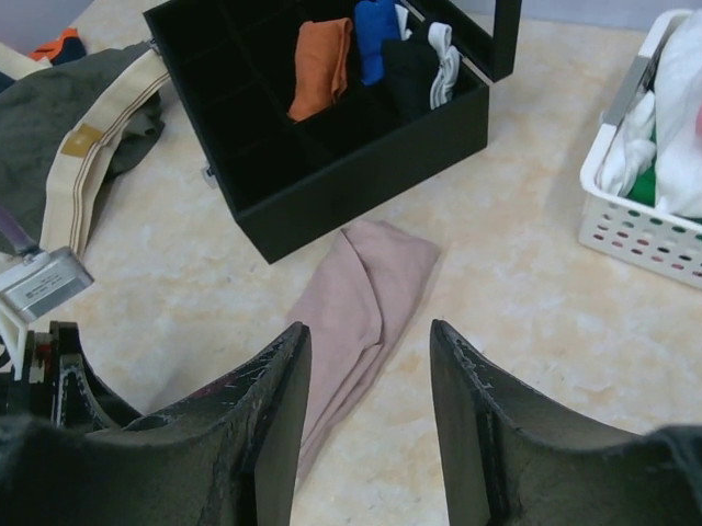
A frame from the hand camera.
Tell me how far into the scene the surface at (350, 38) sits, measured from the camera. A rough figure will do.

About 48 centimetres

Depth estimate for the surface at (502, 447), please. A rough figure will do.

About 6 centimetres

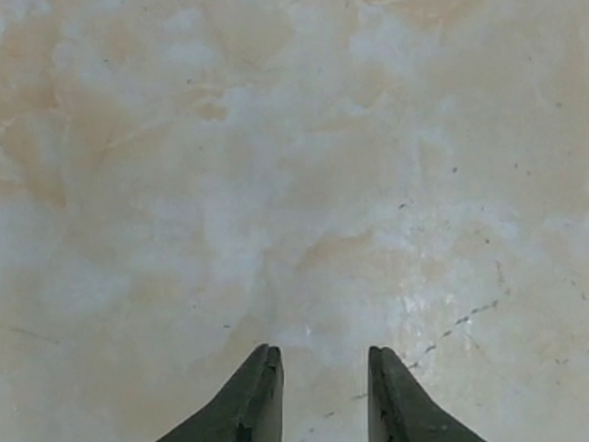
Tell me how far into the scene the surface at (133, 334) sits, measured from the camera. A rough figure will do.

About 18 centimetres

Depth estimate for the surface at (270, 71), please. A rough figure will do.

About 18 centimetres

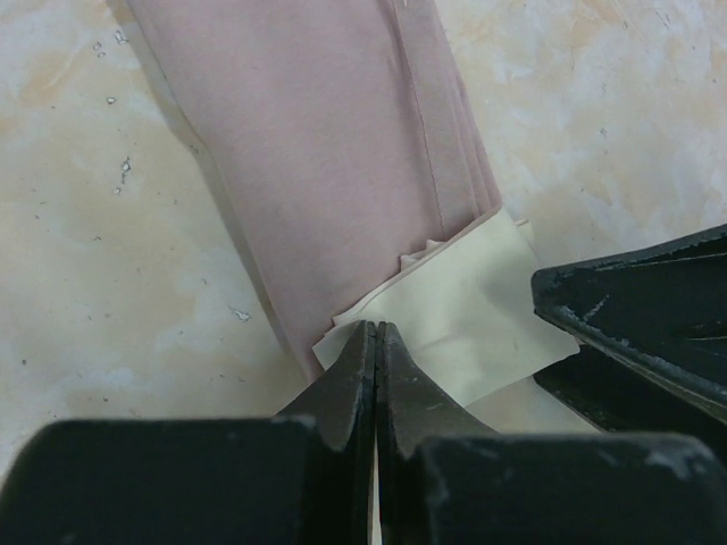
Tell me how far into the scene the surface at (692, 360) sits, measured from the camera. A rough figure will do.

About 11 centimetres

Depth estimate for the surface at (678, 39), please. A rough figure will do.

About 21 centimetres

